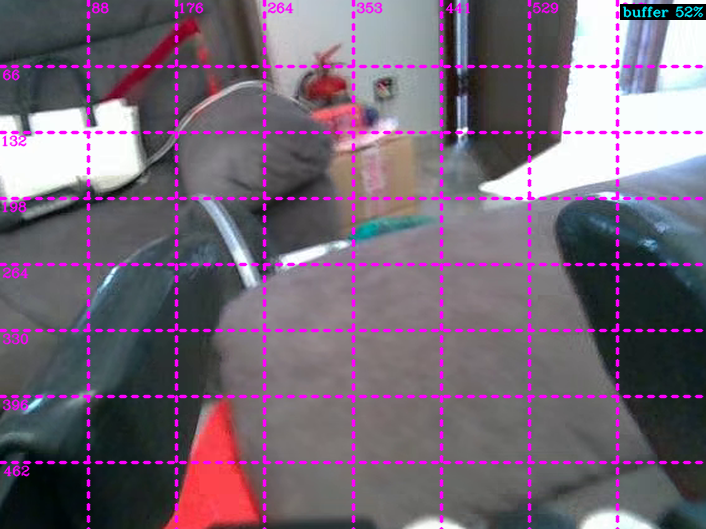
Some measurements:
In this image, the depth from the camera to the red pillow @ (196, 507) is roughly 16.7 inches.
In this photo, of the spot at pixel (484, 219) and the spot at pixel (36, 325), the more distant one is the spot at pixel (36, 325).
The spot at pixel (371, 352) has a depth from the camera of 15.8 inches.
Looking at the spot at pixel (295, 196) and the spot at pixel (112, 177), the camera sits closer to the spot at pixel (295, 196).
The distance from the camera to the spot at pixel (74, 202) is 38.9 inches.
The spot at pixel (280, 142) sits 34.6 inches from the camera.
